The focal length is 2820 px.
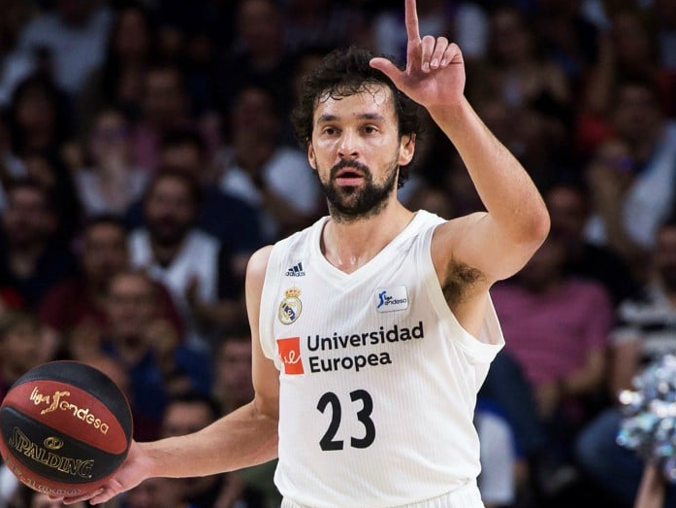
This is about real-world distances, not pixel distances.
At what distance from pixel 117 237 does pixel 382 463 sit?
973cm

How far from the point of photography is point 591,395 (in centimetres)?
1713

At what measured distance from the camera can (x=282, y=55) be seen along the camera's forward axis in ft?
71.3

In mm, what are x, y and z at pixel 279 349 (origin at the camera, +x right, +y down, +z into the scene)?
(-196, 321, 9522)

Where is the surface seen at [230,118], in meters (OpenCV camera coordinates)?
(-0.82, -1.02, 21.40)

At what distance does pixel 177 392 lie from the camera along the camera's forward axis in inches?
635

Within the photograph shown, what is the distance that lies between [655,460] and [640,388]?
67 centimetres

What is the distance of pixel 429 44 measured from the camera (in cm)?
783

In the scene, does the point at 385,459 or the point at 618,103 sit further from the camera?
the point at 618,103

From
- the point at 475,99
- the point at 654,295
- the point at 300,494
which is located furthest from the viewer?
the point at 475,99

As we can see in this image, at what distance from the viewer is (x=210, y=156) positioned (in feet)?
68.7

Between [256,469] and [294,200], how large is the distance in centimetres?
450

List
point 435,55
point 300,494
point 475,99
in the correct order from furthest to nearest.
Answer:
point 475,99
point 300,494
point 435,55

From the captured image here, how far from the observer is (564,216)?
18.0 m

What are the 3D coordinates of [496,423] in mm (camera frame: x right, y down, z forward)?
(866, 925, 15483)

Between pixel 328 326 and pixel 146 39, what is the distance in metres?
13.1

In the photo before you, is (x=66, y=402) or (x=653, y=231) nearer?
(x=66, y=402)

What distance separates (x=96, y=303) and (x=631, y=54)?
4.40m

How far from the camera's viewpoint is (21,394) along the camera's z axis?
9508 mm

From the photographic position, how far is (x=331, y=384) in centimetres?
917

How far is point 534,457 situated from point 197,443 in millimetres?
6589

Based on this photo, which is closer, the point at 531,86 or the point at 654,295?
the point at 654,295

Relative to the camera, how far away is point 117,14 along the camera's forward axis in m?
22.7
